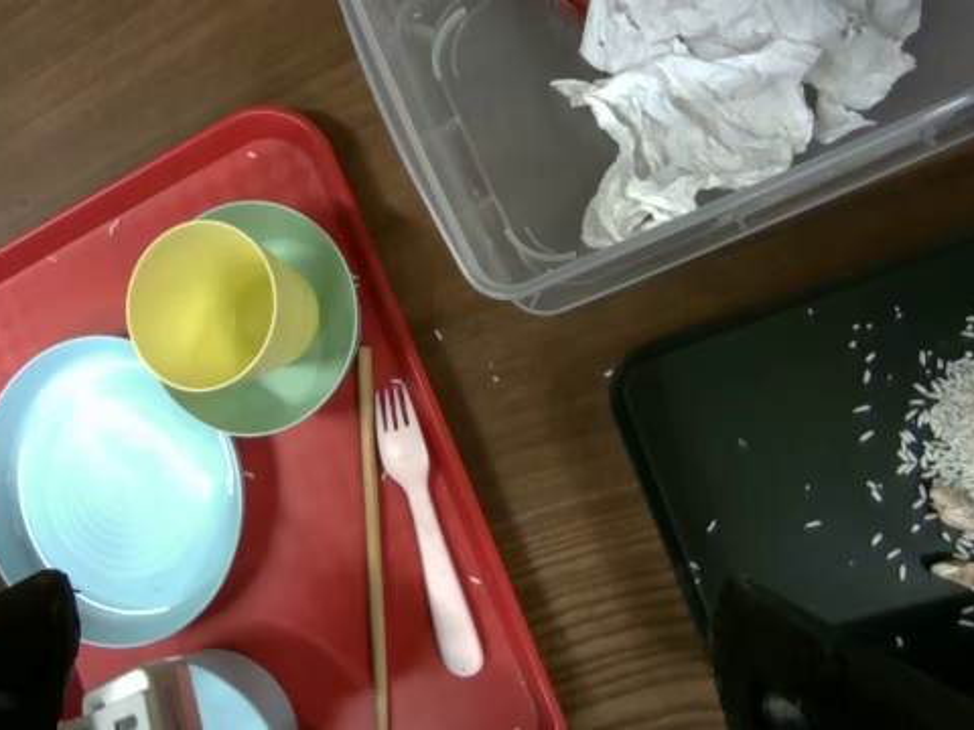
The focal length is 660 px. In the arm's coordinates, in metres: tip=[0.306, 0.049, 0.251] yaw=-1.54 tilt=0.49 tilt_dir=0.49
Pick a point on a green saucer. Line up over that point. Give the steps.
Green saucer: at (268, 402)
Where the gripper would land: (508, 434)
Error right in the picture ~ -0.121 m
Error up in the picture ~ 0.018 m
Picture right, in the arm's axes = (cos(yaw), sin(yaw)) = (cos(-1.54), sin(-1.54)) = (0.031, -1.000)
Picture up, in the arm's axes = (-sin(yaw), cos(yaw)) = (1.000, 0.031)
Move = error right * picture right + error up * picture up = -0.121 * (0.031, -1.000) + 0.018 * (1.000, 0.031) = (0.014, 0.122) m
New position = tip + move = (0.306, 0.049) + (0.014, 0.122) = (0.320, 0.171) m
Distance to move = sqrt(0.014**2 + 0.122**2) = 0.123 m
Lined up before the move (within 0.02 m)? 0.123 >= 0.02, so no
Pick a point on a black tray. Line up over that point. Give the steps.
Black tray: at (733, 396)
Where the gripper would land: (508, 434)
Error right in the picture ~ 0.109 m
Error up in the picture ~ 0.023 m
Picture right, in the arm's axes = (cos(yaw), sin(yaw)) = (cos(-1.54), sin(-1.54)) = (0.031, -1.000)
Picture up, in the arm's axes = (-sin(yaw), cos(yaw)) = (1.000, 0.031)
Move = error right * picture right + error up * picture up = 0.109 * (0.031, -1.000) + 0.023 * (1.000, 0.031) = (0.026, -0.108) m
New position = tip + move = (0.306, 0.049) + (0.026, -0.108) = (0.332, -0.059) m
Distance to move = sqrt(0.026**2 + (-0.108)**2) = 0.111 m
Lined up before the move (within 0.02 m)? 0.111 >= 0.02, so no
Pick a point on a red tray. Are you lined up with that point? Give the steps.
Red tray: at (39, 295)
Where the gripper would land: (508, 434)
Error right in the picture ~ -0.298 m
Error up in the picture ~ 0.081 m
Picture right, in the arm's axes = (cos(yaw), sin(yaw)) = (cos(-1.54), sin(-1.54)) = (0.031, -1.000)
Picture up, in the arm's axes = (-sin(yaw), cos(yaw)) = (1.000, 0.031)
Move = error right * picture right + error up * picture up = -0.298 * (0.031, -1.000) + 0.081 * (1.000, 0.031) = (0.072, 0.301) m
New position = tip + move = (0.306, 0.049) + (0.072, 0.301) = (0.378, 0.350) m
Distance to move = sqrt(0.072**2 + 0.301**2) = 0.309 m
Lined up (within 0.02 m)? 0.309 >= 0.02, so no
